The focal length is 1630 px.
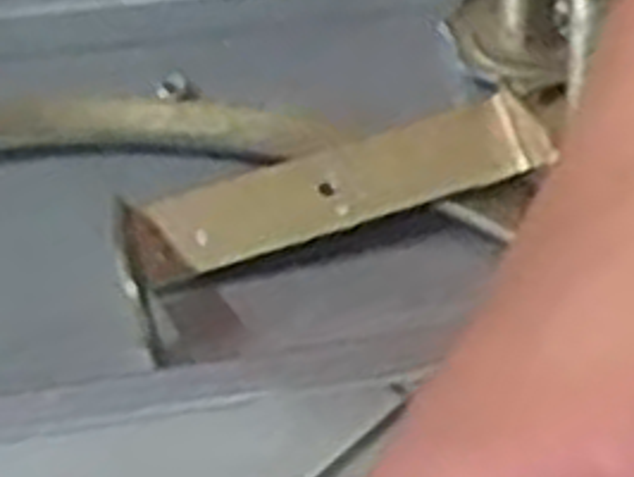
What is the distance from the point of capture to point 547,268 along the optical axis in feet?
0.778

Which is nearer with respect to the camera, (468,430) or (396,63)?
(468,430)

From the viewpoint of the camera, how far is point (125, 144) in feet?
1.796

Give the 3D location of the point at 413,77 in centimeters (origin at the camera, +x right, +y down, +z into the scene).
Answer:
(3.4, -5.6, 56.7)

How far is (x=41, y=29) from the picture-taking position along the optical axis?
1.894ft

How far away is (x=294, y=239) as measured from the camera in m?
0.512

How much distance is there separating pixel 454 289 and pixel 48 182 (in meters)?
0.138

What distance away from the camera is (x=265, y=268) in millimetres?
512

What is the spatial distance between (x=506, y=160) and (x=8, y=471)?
0.583ft

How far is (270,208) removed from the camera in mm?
519

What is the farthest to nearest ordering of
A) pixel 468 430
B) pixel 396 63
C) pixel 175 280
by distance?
pixel 396 63 > pixel 175 280 > pixel 468 430

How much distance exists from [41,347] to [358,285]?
0.330 feet

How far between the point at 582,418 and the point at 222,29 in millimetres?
371

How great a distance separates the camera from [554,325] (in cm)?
23.1

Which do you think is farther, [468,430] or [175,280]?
[175,280]

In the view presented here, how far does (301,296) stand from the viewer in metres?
0.515

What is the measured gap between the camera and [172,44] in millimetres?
570

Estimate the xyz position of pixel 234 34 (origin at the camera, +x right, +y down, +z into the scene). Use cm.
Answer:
(-2.9, -7.2, 57.3)

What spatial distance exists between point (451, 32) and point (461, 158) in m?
0.058

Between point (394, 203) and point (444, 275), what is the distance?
28 millimetres

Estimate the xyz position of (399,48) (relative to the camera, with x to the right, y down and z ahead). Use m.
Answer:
(0.029, -0.067, 0.574)

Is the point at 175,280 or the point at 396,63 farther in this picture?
the point at 396,63

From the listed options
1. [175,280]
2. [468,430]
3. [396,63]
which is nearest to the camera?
[468,430]
